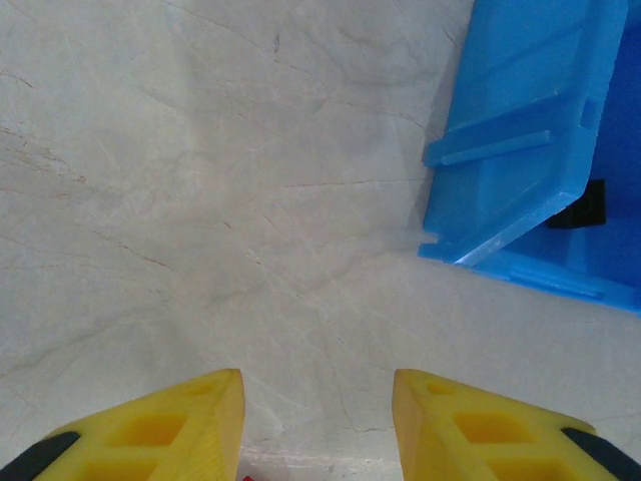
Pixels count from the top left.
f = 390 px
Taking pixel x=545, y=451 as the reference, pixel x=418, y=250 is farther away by 200 mm.
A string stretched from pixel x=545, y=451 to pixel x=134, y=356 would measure 203 mm.
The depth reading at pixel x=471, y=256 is 194 mm.
